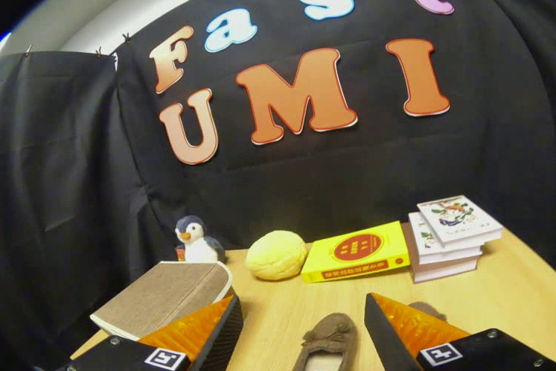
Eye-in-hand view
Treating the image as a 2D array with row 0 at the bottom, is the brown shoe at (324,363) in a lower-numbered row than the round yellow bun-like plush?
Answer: yes
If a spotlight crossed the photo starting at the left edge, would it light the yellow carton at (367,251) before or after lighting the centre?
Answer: after
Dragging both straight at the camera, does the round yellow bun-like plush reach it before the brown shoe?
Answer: no
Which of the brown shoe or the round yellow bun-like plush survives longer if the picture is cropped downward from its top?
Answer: the brown shoe
